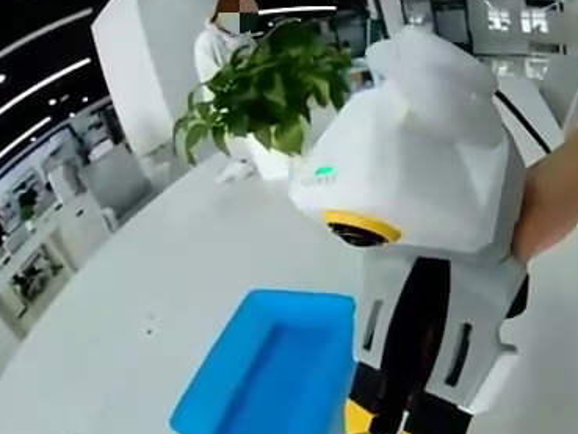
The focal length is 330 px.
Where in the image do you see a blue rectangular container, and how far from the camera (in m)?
(273,375), 0.302 m

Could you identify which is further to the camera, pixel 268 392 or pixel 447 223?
pixel 268 392

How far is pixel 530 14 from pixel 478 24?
94.9cm

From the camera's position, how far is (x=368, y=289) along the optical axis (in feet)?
0.53

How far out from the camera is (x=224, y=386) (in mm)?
288

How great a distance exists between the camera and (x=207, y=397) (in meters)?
0.27

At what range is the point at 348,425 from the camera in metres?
0.15

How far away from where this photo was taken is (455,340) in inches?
4.41

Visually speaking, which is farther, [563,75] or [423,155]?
[563,75]

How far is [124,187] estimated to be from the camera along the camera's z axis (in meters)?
2.06

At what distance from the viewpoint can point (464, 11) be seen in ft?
14.57

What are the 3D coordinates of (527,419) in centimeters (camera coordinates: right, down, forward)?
(17.2, 15.1, 16.7)

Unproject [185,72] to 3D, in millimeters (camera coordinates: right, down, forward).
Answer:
(-928, -1208, 2525)

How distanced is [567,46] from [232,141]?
5814mm

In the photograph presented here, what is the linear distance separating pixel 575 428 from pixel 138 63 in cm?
302.8

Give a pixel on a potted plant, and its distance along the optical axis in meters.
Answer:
(271, 86), 0.577 meters

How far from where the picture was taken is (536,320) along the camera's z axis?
235mm

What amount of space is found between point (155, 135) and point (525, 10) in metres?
5.64

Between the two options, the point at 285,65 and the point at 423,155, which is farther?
the point at 285,65
